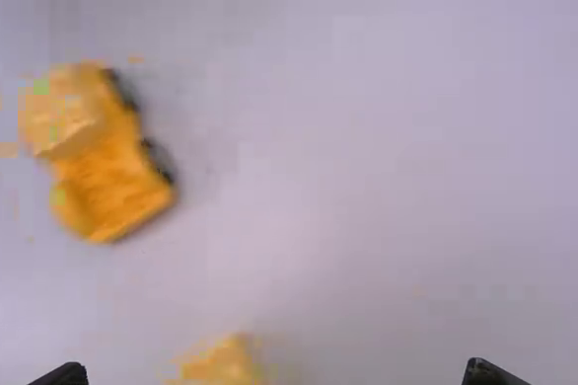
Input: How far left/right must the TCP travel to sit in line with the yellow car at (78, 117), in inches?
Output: Left: 3.9 in.
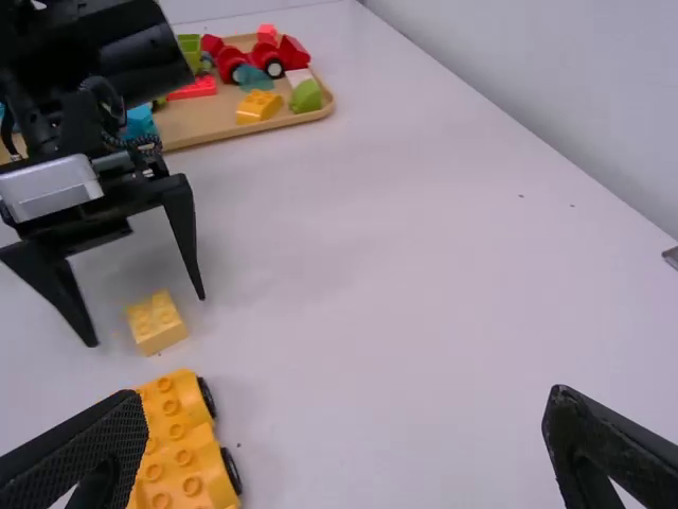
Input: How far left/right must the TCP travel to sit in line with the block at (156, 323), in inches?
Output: Left: 5.1 in.
